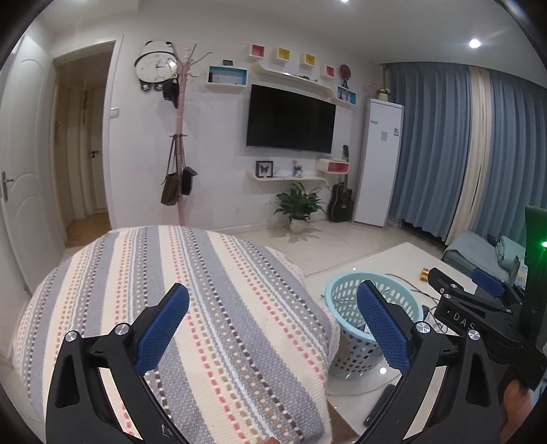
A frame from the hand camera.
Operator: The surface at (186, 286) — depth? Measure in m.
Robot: 0.34 m
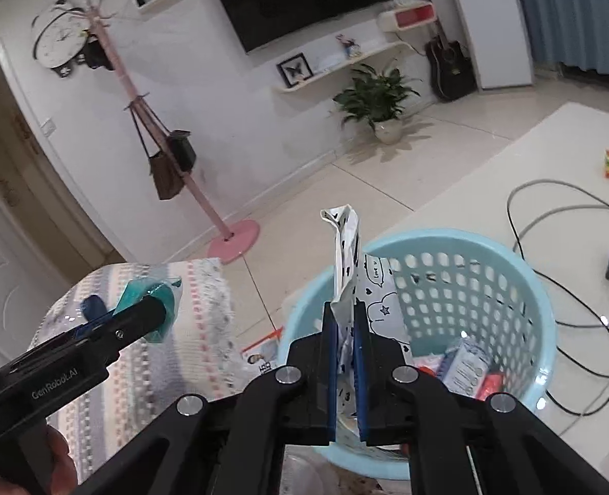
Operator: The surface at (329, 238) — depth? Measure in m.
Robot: 1.49 m
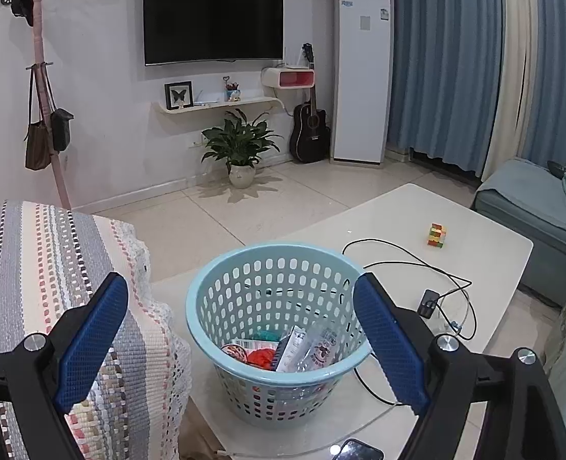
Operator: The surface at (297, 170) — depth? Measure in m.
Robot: 2.51 m
